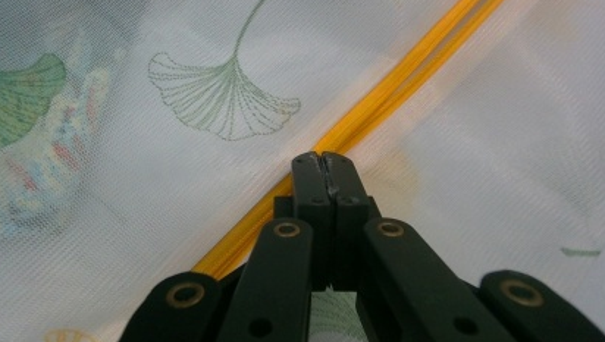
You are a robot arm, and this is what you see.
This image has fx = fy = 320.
(1) how far is the spot at pixel column 372, row 110 from the point at column 141, row 150 in real life
Solution: 3.4 in
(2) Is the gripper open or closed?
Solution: It looks closed.
(3) Give the depth of the point at column 209, row 163 relative to the camera.
Solution: 4.4 in
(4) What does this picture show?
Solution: A black gripper is over a white mesh fabric printed with ginkgo leaves, with its tips at an orange-yellow strip that looks like a zipper running diagonally across it.
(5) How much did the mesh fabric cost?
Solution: The photo doesn't show what the fabric cost, so I can't tell.
(6) Can you tell how far the point at column 298, row 134 is from the camera?
Solution: 4.6 in
